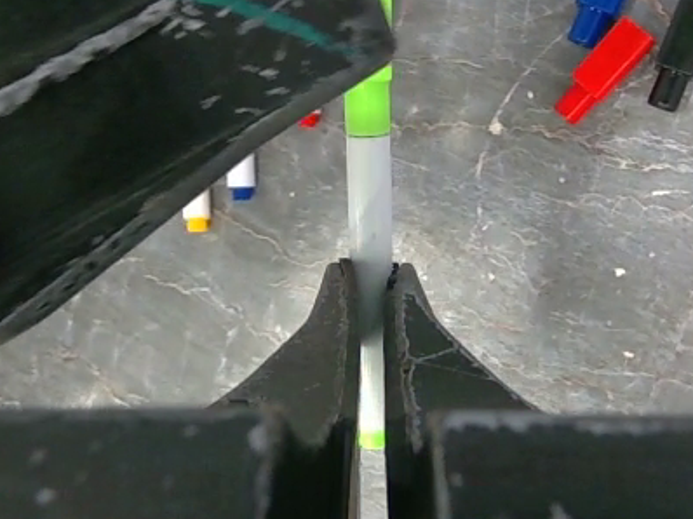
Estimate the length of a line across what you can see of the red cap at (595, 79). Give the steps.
Real size ≈ 3.3 cm
Opposite edges: (564, 115), (641, 28)
Apparent size = √((641 − 564)² + (115 − 28)²) = 116 px
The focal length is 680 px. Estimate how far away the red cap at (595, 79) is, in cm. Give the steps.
Depth = focal length × real size / apparent size = 680 × 3.3 / 116 = 19.3 cm
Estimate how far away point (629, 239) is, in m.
0.21
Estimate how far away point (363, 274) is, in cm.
13.9
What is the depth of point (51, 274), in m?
0.09
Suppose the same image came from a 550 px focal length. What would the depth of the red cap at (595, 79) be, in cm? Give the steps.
Depth = focal length × real size / apparent size = 550 × 3.3 / 116 = 15.6 cm
